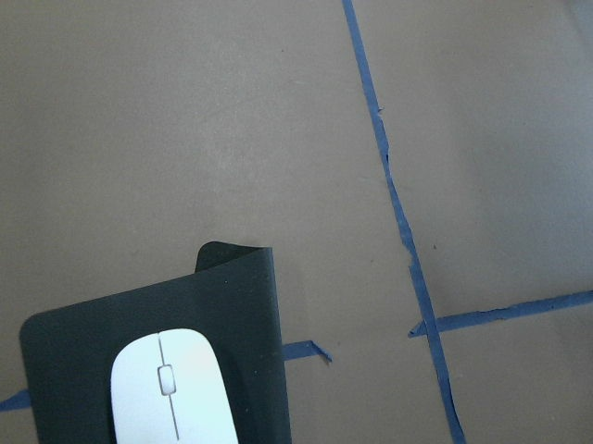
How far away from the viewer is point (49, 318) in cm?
24.0

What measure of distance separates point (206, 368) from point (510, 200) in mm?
282

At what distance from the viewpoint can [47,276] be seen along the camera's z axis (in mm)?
249

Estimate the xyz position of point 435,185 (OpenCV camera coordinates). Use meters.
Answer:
(0.112, -0.032, 0.348)

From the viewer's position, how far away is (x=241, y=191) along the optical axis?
300 mm

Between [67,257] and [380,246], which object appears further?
[380,246]

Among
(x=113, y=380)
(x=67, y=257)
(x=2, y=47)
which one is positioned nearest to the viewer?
(x=113, y=380)

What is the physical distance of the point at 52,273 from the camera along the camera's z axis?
25.0 cm

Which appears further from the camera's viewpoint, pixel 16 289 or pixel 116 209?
pixel 116 209

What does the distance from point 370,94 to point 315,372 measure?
22.6 cm

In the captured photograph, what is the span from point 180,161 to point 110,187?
0.048 metres

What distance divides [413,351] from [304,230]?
11.2 cm

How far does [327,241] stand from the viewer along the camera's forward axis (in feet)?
1.000

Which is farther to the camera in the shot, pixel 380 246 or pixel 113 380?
pixel 380 246

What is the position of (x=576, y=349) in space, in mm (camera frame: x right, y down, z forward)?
(218, 97, 334)

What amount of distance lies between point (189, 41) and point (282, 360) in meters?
0.244

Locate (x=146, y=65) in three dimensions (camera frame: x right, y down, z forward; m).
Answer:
(-0.109, -0.115, 0.312)

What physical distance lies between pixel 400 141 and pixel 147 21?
0.217m

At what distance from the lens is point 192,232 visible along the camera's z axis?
28.1 centimetres

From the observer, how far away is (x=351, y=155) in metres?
0.335

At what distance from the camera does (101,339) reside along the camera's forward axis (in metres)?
0.243

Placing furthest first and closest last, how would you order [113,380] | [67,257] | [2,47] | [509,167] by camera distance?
[509,167] > [2,47] > [67,257] > [113,380]

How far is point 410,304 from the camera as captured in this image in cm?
30.7
